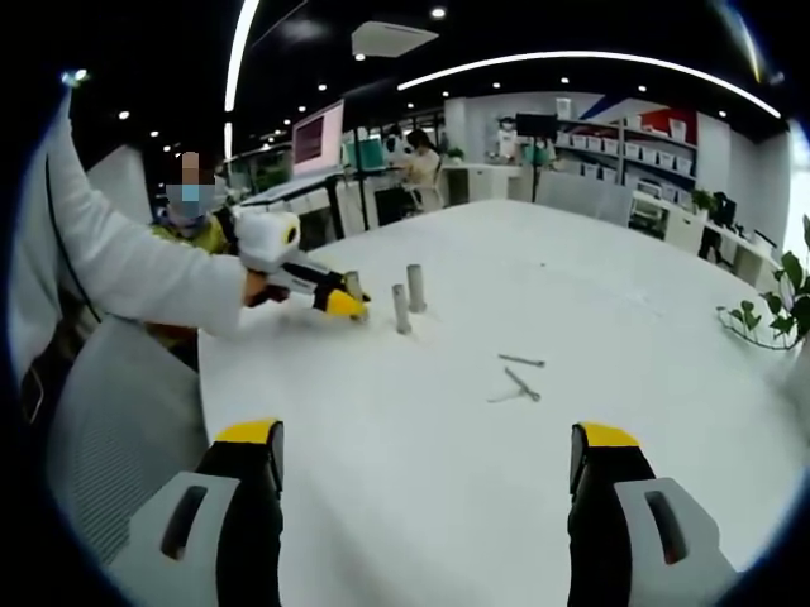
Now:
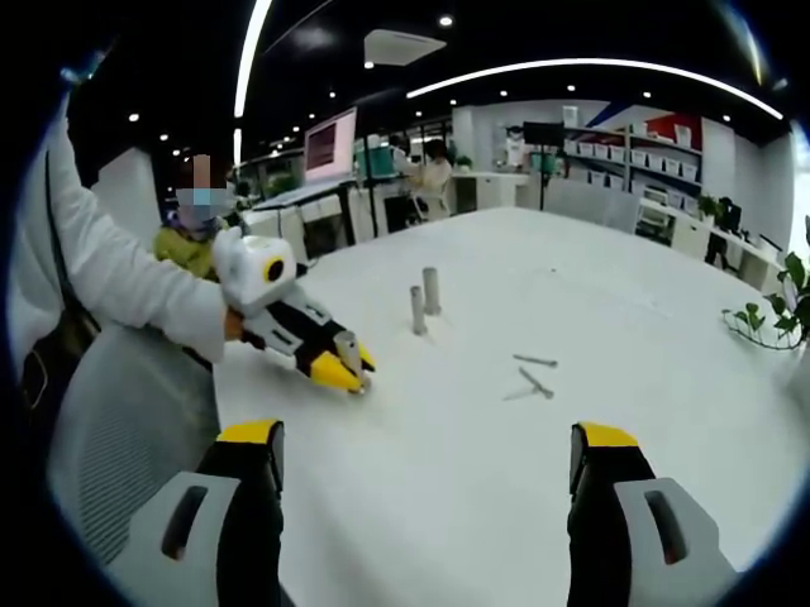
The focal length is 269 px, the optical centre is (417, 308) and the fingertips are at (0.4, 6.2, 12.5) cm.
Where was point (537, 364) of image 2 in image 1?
[524, 364]
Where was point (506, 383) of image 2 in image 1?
[492, 384]
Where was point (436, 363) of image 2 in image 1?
[421, 362]
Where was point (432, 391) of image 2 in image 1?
[417, 391]
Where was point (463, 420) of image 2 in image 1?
[448, 423]
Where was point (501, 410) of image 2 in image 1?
[488, 411]
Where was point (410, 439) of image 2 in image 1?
[397, 440]
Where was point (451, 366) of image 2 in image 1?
[436, 365]
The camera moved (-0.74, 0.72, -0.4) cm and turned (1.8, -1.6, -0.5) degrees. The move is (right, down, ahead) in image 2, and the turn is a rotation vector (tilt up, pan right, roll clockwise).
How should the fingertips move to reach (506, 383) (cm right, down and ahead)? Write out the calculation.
Same point in image 1: (492, 384)
Lens distortion: too large to triangulate
Depth by eye: about 25.3 cm
Right of the camera: about 9.0 cm
Down from the camera: about 7.6 cm
Offset = (right, down, depth) - fingertips = (9.0, 7.6, 25.3) - (0.4, 6.2, 12.5) = (8.6, 1.4, 12.8) cm
Is that point where the fingertips would close? no
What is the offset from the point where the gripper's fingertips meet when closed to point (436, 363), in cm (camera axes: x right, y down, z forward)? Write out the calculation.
Same point in image 1: (421, 362)
Lens distortion: small
With the camera's turn undone = (421, 362) rotated by (-1.8, 1.6, 0.5) degrees = (428, 371)
Disparity in x = 428 - 436 = -8 px, too small to triangulate
Depth by eye: about 29.1 cm
Right of the camera: about 2.1 cm
Down from the camera: about 6.1 cm
Offset = (right, down, depth) - fingertips = (2.1, 6.1, 29.1) - (0.4, 6.2, 12.5) = (1.7, -0.1, 16.6) cm
Is that point where the fingertips would close? no
